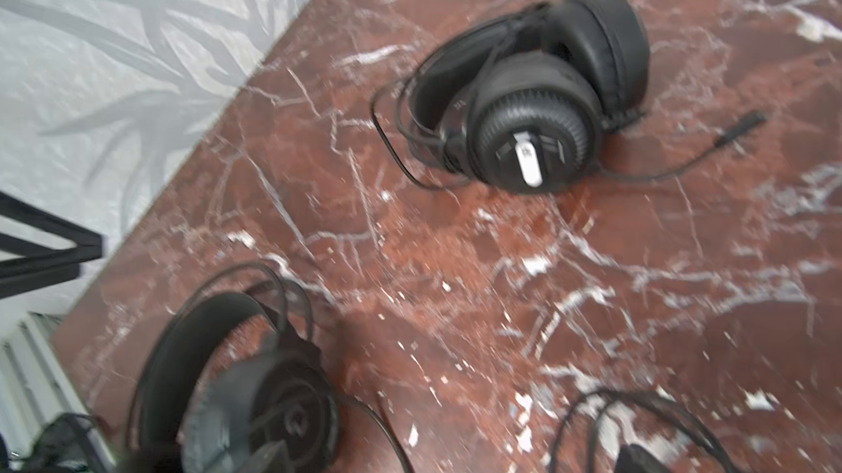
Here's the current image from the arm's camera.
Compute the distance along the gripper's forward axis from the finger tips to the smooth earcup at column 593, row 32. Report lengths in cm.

21.2

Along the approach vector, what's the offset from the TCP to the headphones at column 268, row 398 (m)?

0.102

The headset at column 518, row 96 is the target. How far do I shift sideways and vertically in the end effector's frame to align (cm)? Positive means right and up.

+5.1, +7.7

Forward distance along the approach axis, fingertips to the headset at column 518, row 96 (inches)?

7.5

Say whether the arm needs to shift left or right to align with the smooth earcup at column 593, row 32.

right

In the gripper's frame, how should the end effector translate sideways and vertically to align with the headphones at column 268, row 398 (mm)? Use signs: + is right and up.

-114, -87

